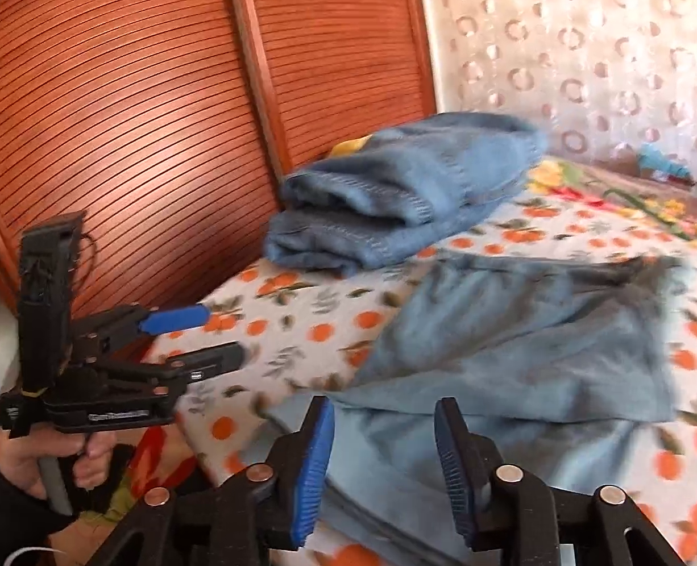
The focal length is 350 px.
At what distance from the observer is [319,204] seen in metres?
0.35

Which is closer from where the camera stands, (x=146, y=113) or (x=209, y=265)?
(x=146, y=113)

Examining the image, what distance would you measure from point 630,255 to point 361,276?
25.1cm

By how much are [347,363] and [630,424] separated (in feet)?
0.58

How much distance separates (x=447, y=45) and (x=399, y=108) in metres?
1.18

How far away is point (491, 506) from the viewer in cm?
5.8

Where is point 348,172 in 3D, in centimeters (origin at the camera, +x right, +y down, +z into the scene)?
(-0.1, -11.0, 33.7)

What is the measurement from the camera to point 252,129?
0.82 metres

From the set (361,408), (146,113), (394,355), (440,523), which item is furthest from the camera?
(146,113)

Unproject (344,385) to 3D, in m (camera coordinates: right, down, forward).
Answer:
(-0.003, 0.063, 0.209)

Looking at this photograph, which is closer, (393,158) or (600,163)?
(393,158)

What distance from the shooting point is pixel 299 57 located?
80.4 centimetres

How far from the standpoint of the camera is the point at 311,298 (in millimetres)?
296

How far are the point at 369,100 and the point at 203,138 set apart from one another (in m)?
0.55

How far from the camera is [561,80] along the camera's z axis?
1.43 m

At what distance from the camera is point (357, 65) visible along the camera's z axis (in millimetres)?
938

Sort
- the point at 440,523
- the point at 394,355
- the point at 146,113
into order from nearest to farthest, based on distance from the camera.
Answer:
1. the point at 440,523
2. the point at 394,355
3. the point at 146,113

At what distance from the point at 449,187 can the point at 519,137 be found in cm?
14.8

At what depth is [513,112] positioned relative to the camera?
1.76 m

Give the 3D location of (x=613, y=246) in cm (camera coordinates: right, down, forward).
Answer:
(24.3, -4.1, 25.7)

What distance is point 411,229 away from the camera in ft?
1.05

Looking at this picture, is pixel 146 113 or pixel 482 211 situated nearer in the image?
pixel 482 211

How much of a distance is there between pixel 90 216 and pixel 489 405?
0.80m
